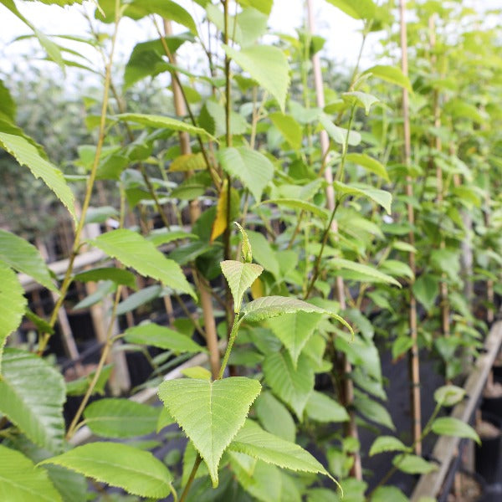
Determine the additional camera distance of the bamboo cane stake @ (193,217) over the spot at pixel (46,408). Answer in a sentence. With the spot at pixel (46,408) set to zero depth, the bamboo cane stake @ (193,217) sits at 37.2 centimetres.
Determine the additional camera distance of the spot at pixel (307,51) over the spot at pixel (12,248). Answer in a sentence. With the spot at pixel (12,248) set to zero depth, the spot at pixel (307,51) sits at 46.1 centimetres.
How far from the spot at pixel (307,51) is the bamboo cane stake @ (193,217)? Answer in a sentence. Measured in 3D, the distance from the bamboo cane stake @ (193,217) to the spot at pixel (307,51) is 39.2 centimetres.
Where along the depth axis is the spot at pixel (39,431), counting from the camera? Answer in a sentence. Seen from the camera, the spot at pixel (39,431) lies at a depth of 81.2 centimetres.
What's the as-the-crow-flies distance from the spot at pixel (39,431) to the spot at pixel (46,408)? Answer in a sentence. The actual distance between the spot at pixel (39,431) and the spot at pixel (46,408) is close to 2.7 centimetres.
